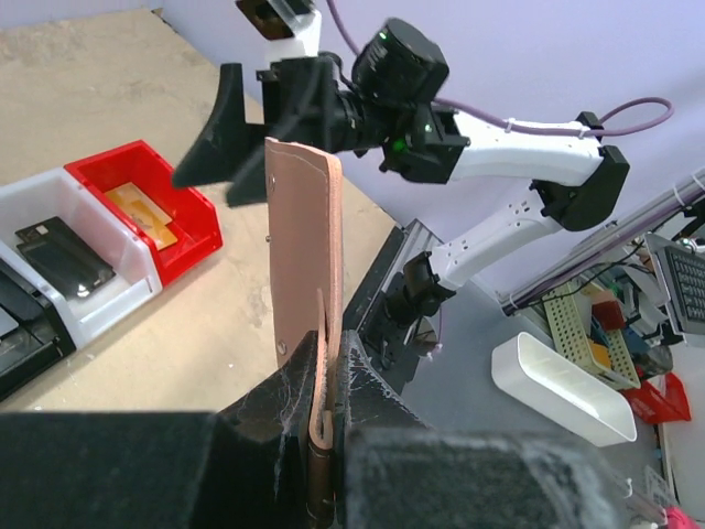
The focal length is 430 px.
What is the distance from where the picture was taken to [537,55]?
2.417ft

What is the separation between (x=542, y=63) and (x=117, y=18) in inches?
31.77

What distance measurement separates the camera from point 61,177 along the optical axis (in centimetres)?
50.2

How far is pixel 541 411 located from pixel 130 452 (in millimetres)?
970

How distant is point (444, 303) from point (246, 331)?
451 mm

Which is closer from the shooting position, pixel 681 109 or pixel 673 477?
pixel 681 109

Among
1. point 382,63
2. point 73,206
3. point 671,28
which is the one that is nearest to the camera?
point 382,63

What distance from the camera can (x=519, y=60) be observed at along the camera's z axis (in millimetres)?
751

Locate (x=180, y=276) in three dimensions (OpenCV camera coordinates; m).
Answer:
(-0.252, 0.011, 0.606)

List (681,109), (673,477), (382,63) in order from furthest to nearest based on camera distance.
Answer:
(673,477), (681,109), (382,63)

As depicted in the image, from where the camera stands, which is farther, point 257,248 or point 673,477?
point 673,477

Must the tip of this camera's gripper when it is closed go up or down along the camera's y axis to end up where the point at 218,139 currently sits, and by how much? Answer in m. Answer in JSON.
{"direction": "up", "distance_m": 0.135}

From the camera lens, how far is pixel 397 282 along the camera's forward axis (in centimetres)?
85.7

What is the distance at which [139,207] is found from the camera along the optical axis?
2.045 ft

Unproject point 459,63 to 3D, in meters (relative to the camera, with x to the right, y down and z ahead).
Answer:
(0.189, -0.379, 0.788)

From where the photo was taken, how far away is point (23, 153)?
0.574 m

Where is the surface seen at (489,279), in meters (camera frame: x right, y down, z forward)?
(0.320, 0.027, 1.040)

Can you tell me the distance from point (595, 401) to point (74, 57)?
1220mm

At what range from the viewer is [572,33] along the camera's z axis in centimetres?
70.1

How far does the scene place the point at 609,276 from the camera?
56.42 inches

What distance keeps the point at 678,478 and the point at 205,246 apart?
3314 millimetres

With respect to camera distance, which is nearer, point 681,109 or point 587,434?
point 681,109

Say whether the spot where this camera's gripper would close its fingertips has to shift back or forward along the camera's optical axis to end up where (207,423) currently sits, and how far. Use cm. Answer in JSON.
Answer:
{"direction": "back", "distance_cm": 11.6}

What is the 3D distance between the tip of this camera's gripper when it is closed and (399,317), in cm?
63.3

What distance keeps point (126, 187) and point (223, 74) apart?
34.7cm

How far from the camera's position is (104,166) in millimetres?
563

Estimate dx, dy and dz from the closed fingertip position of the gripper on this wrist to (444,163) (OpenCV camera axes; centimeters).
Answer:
(9.6, -13.1, 28.6)
